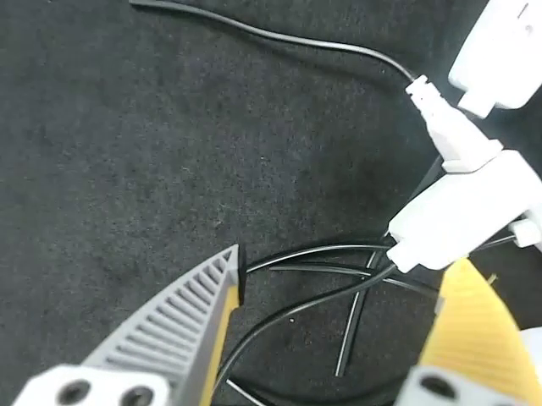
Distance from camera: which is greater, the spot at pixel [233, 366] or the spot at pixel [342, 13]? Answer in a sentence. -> From the camera's viewpoint, the farther of the spot at pixel [233, 366] and the spot at pixel [342, 13] is the spot at pixel [233, 366].
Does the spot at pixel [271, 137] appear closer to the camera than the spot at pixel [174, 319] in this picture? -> no
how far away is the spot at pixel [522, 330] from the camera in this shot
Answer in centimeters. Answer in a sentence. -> From the viewpoint of this photo, the spot at pixel [522, 330] is 17 centimeters away.
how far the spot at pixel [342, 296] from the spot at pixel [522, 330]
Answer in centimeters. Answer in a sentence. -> The 3D distance between the spot at pixel [342, 296] and the spot at pixel [522, 330] comes to 8 centimeters.
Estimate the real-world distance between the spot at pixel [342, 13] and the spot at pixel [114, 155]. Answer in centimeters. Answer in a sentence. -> A string stretched from the spot at pixel [342, 13] to the spot at pixel [114, 155] would measure 12 centimeters.
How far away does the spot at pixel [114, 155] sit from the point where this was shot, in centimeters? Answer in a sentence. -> From where the picture was taken, the spot at pixel [114, 155] is about 18 centimeters away.
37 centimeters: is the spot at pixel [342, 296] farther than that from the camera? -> no
